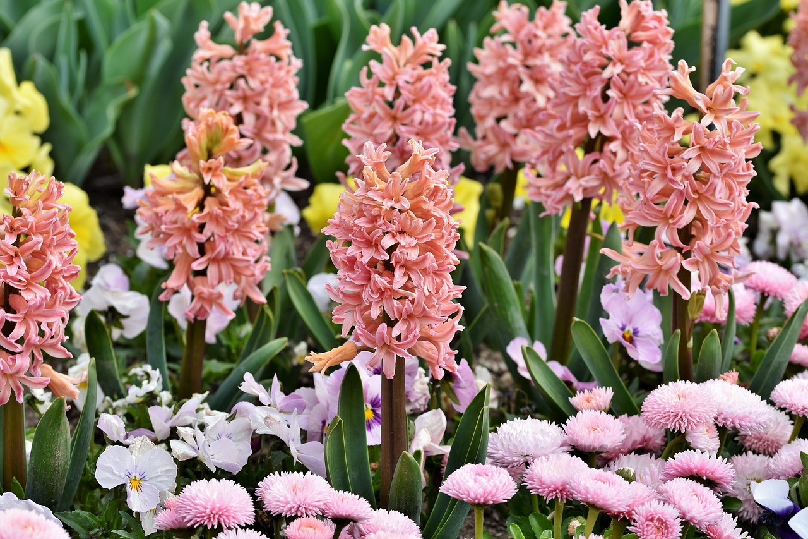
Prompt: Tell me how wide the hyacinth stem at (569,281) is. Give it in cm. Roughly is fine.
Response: 1 cm

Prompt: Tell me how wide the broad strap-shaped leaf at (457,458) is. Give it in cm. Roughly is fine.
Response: 2 cm

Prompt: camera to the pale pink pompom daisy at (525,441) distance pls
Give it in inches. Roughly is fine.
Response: 27 in

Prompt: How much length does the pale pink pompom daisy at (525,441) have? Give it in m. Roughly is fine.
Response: 0.04 m

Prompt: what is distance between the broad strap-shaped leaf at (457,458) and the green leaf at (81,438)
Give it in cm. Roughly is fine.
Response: 19 cm

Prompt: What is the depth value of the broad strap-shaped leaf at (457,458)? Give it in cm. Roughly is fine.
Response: 71 cm

